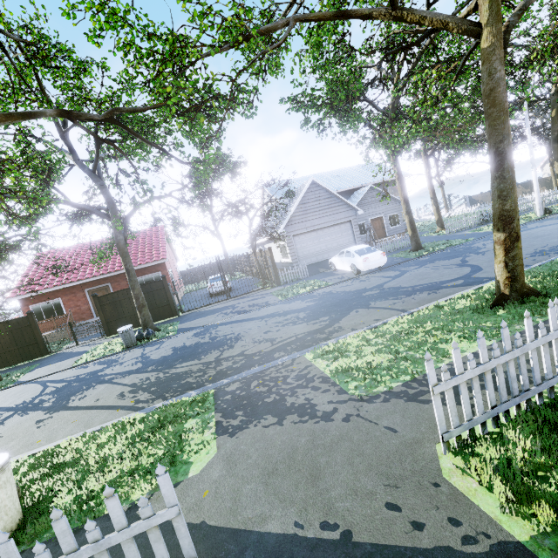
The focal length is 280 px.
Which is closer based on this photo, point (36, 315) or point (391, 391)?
point (391, 391)

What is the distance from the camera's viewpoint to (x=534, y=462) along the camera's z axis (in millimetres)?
2787

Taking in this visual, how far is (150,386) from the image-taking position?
7688 mm

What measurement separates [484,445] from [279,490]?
91.4 inches

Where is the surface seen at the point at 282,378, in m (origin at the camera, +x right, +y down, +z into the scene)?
(0.09, 2.17, 6.05)

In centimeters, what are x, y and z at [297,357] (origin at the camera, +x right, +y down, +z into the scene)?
(48, 199, 711)

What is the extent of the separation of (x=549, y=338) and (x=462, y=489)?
2.17 metres

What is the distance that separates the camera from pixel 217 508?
324cm

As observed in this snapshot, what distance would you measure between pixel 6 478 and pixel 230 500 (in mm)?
3061

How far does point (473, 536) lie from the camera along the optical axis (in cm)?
230

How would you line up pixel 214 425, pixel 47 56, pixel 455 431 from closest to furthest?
pixel 455 431
pixel 214 425
pixel 47 56

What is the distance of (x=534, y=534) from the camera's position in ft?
7.24

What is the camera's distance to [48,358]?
1469cm

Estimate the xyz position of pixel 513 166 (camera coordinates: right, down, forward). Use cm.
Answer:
(524, -251, 625)

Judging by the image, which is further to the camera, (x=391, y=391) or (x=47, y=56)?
(x=47, y=56)

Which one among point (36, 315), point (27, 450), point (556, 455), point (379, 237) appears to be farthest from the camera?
point (379, 237)

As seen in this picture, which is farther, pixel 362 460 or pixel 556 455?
pixel 362 460

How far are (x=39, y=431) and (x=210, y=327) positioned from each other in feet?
22.0

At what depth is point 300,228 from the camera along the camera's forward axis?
814 inches

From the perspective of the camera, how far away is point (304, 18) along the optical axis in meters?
7.30

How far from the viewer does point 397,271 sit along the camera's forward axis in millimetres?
14039

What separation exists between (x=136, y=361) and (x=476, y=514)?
10.7 meters

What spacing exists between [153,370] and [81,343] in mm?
10022
